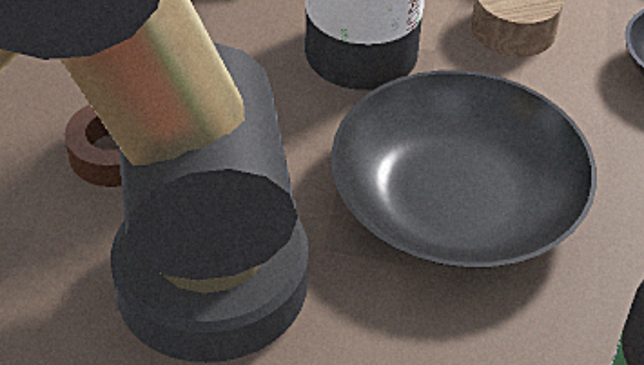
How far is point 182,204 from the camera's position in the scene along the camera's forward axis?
54.9cm

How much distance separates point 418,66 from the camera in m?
0.792

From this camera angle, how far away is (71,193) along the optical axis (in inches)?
28.05

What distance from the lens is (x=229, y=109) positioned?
21.69 inches

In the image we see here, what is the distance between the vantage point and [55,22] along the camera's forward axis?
460 mm

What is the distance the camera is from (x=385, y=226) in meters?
0.684

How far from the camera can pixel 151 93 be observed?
51.3 centimetres

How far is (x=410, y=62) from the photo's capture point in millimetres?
780
